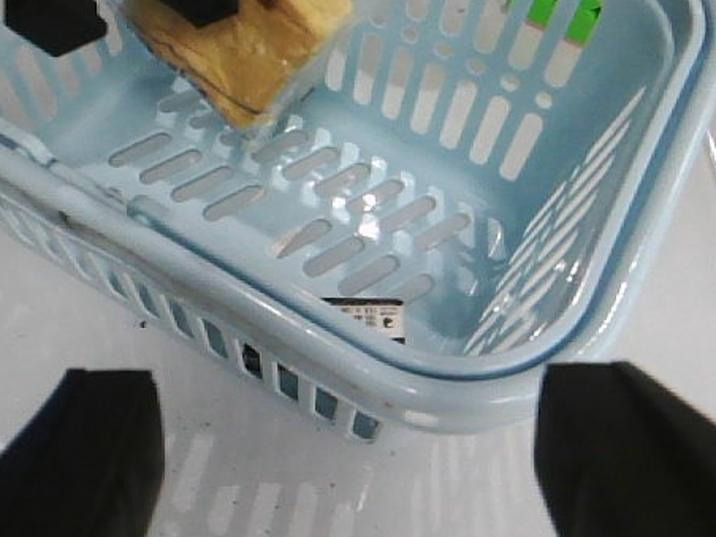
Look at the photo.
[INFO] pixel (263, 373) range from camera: 35.9 cm.
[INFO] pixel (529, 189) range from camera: 42.8 cm.
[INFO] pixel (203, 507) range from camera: 37.2 cm.
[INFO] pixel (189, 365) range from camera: 40.1 cm.
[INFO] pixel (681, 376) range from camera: 42.8 cm.
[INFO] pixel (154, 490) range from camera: 10.9 cm.
